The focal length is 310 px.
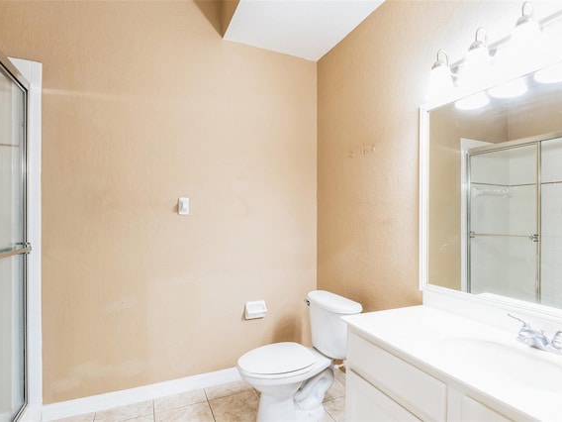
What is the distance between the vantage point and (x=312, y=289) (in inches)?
96.7

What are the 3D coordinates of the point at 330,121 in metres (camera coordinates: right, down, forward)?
(0.37, -0.66, 2.28)

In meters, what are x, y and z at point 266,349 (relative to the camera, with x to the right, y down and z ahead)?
(-0.09, 0.81, 1.82)

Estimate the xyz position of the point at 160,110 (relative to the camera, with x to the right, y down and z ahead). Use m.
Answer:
(-0.78, -0.65, 2.01)

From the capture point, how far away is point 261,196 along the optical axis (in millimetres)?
2289

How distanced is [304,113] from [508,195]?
5.22 ft

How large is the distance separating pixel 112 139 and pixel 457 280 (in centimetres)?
205

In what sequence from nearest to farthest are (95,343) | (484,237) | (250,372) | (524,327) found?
1. (524,327)
2. (484,237)
3. (250,372)
4. (95,343)

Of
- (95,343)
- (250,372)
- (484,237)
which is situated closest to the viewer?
(484,237)

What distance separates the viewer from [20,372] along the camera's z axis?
66.2 inches

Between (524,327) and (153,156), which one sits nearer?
(524,327)

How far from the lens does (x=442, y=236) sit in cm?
149

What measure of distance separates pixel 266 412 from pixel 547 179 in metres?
1.65

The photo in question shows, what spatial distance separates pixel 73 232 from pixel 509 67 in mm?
2285

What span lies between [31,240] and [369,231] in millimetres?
1942

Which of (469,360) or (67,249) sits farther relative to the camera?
(67,249)

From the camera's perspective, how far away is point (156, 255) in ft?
6.53

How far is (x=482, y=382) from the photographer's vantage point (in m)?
0.81

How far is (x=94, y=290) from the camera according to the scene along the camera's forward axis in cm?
185

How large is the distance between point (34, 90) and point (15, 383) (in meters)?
1.60

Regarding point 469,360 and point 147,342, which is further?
point 147,342

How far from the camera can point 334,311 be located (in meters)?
1.74

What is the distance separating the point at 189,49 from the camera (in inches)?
82.0
